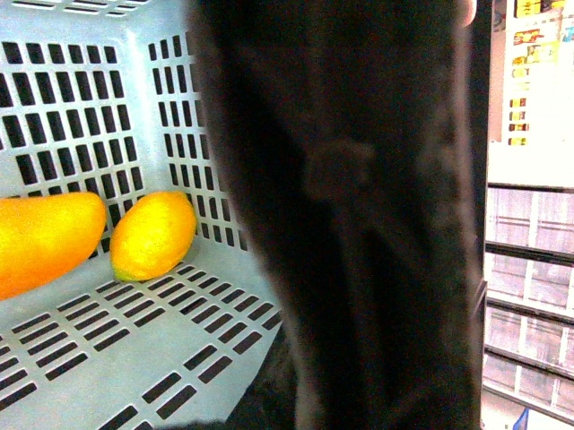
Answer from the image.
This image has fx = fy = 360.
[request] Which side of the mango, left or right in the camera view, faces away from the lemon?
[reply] left
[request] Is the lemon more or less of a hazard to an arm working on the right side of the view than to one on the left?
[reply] less
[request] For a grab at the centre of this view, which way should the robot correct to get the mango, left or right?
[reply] left
